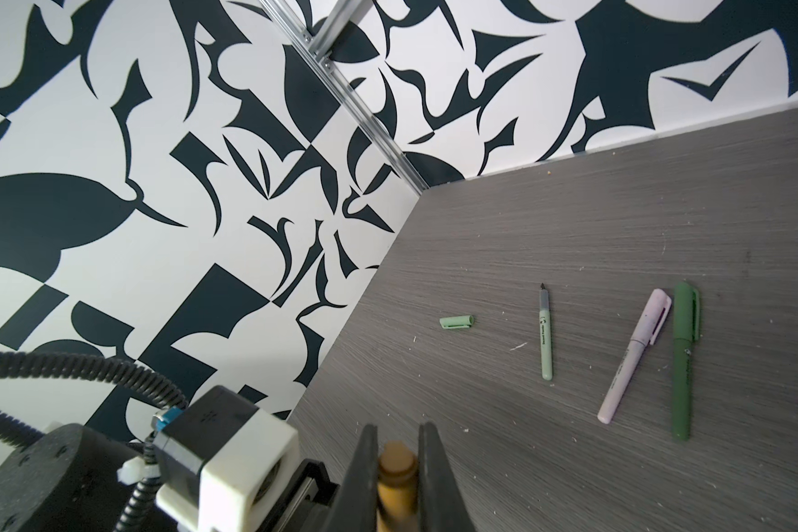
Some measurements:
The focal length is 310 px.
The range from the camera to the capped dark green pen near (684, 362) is 26.4 cm.
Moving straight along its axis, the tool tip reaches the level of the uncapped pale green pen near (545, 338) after 22.2 cm.
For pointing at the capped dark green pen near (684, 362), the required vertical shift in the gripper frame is down.
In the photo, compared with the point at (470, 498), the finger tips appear higher.
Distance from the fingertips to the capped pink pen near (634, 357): 30.3 cm.
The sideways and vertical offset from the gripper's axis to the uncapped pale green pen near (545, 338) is 17.9 cm to the right and 14.8 cm down.
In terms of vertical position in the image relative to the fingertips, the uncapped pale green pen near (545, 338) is further up.
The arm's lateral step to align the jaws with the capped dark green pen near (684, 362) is 25.2 cm to the right.
